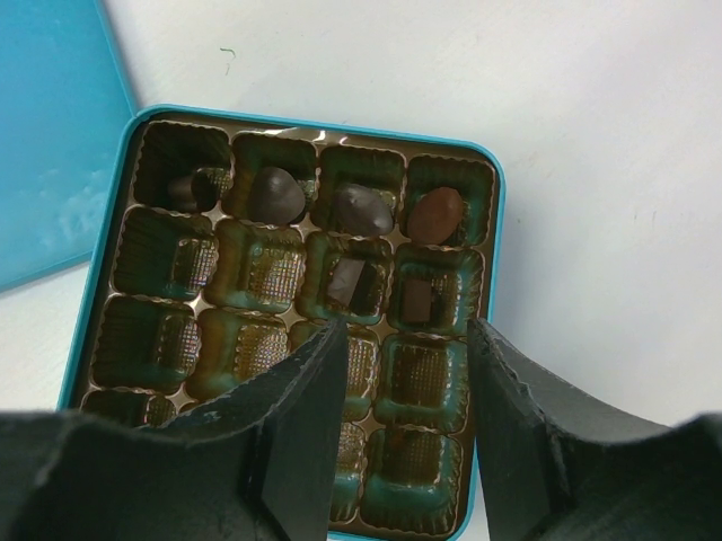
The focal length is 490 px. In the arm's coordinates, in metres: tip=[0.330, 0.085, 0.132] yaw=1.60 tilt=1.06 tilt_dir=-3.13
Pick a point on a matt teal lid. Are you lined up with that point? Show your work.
Matt teal lid: pixel (33, 102)
Where the gripper would land if lowered straight down: (401, 338)
Gap right in the picture ≈ -0.216 m
Gap up in the picture ≈ 0.137 m
Picture right, in the arm's axes = (cos(yaw), sin(yaw)) = (cos(1.60), sin(1.60)) = (-0.029, 1.000)
Picture up, in the arm's axes = (-sin(yaw), cos(yaw)) = (-1.000, -0.029)
Move = gap right × picture right + gap up × picture up = -0.216 × (-0.029, 1.000) + 0.137 × (-1.000, -0.029) = (-0.131, -0.220) m
Goal = tip + move = (0.330, 0.085) + (-0.131, -0.220) = (0.199, -0.135) m
Distance to move = √((-0.131)² + (-0.220)²) = 0.256 m
Lined up (within 0.02 m)? 0.256 ≥ 0.02, so no
